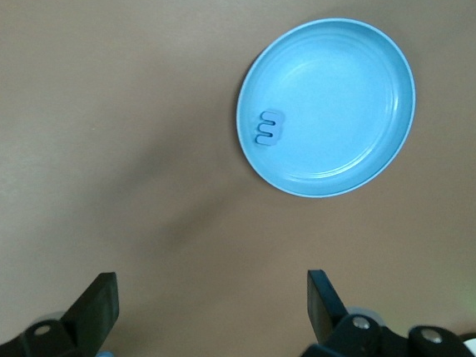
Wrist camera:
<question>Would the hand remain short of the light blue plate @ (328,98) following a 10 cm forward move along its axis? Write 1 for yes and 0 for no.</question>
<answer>1</answer>
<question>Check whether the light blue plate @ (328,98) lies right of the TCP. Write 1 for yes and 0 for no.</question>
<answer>1</answer>
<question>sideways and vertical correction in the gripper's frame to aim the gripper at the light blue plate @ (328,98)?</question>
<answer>right 11.9 cm / up 10.4 cm</answer>
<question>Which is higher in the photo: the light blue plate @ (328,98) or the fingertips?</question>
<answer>the light blue plate @ (328,98)</answer>
